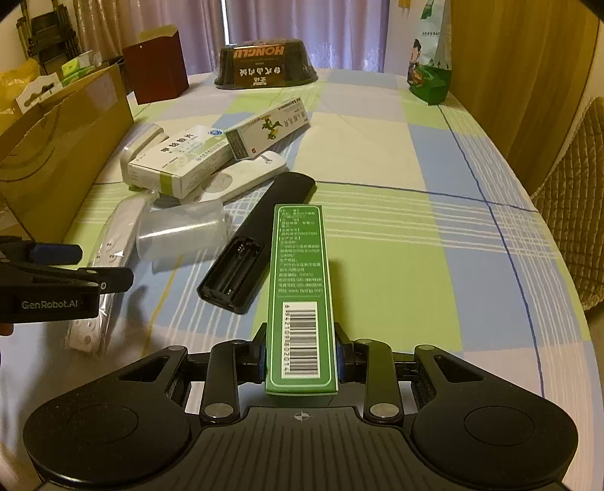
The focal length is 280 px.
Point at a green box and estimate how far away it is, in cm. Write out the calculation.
Pixel: (301, 336)
Edges: (269, 300), (331, 300)
Apparent size = 331 - 269 = 62 px
Physical size ≈ 2.6 cm
Distance = focal length * physical size / apparent size = 280 * 2.6 / 62 = 11.7 cm
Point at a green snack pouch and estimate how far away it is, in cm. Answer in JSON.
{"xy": [429, 75], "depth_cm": 38.6}
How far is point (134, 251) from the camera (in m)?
0.230
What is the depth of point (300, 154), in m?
0.315
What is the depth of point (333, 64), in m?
1.206
